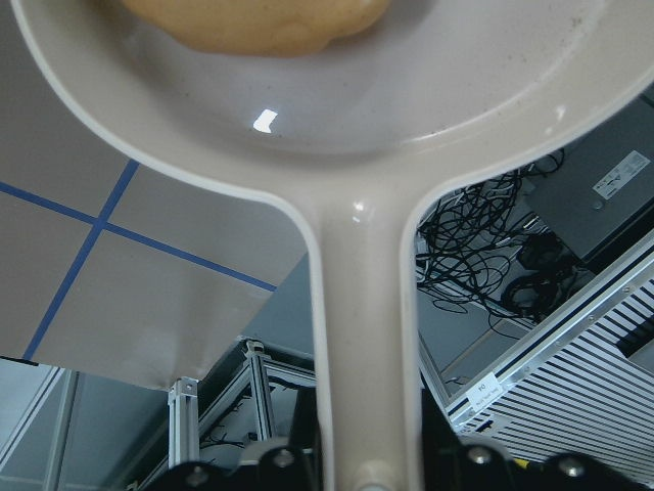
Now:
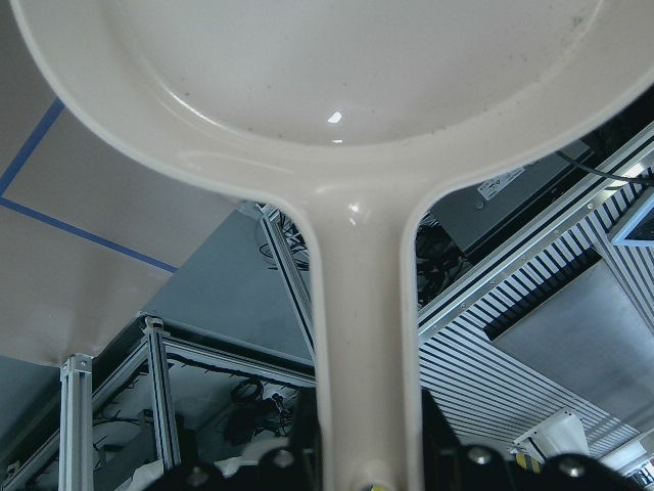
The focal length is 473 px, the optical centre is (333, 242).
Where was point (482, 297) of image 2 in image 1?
[614, 307]
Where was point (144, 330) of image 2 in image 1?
[246, 354]
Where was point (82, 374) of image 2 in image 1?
[188, 398]
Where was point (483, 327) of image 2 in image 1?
[616, 343]
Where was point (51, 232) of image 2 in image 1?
[153, 254]
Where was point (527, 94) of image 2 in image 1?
moved
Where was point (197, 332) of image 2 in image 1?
[297, 355]
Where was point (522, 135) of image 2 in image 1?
moved
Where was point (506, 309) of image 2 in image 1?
[643, 320]
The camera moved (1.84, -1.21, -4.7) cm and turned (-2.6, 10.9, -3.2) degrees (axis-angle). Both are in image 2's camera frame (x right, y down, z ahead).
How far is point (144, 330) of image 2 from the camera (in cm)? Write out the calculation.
In image 1: (246, 354)
Lens distortion: small
With the camera's turn undone = (246, 354) rotated by (2.6, -10.9, 3.2) degrees = (144, 329)
Parallax in y = 329 - 330 = -1 px, too small to triangulate
Estimated depth ≈ 165.8 cm
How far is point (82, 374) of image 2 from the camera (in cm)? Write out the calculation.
In image 1: (188, 398)
Lens distortion: small
With the camera's turn undone = (188, 398) rotated by (2.6, -10.9, 3.2) degrees = (76, 375)
Parallax in x = 76 - 82 = -6 px, too small to triangulate
Estimated depth ≈ 66.0 cm
